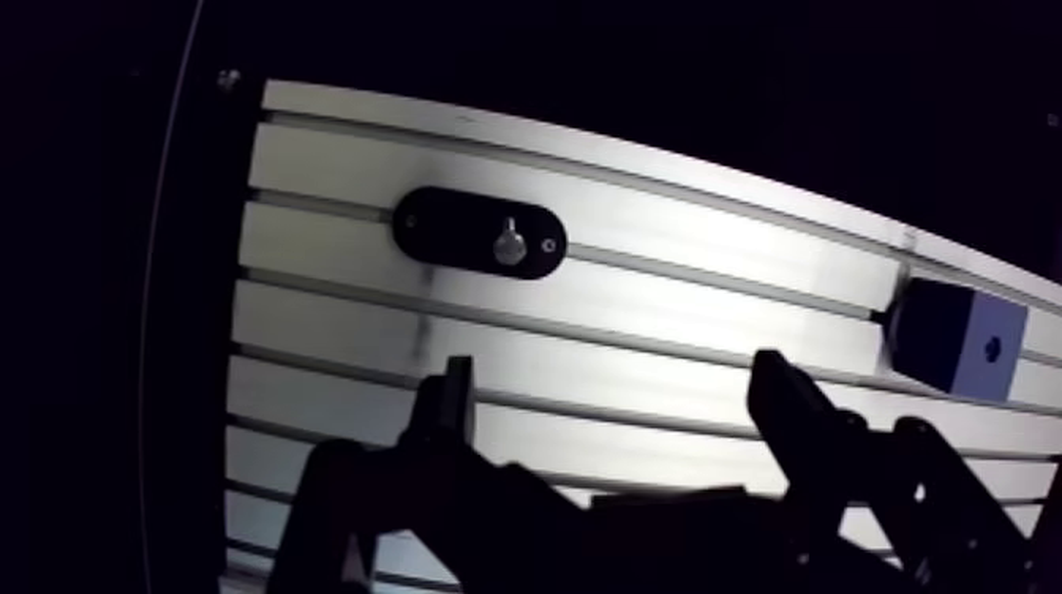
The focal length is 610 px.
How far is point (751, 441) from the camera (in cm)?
40.0
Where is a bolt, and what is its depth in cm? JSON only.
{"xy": [509, 242], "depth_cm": 31.4}
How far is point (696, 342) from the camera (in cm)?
38.5
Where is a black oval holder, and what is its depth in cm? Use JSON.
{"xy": [443, 226], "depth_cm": 35.4}
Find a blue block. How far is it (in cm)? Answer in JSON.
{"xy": [942, 329], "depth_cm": 34.7}
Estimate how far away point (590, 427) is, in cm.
38.8
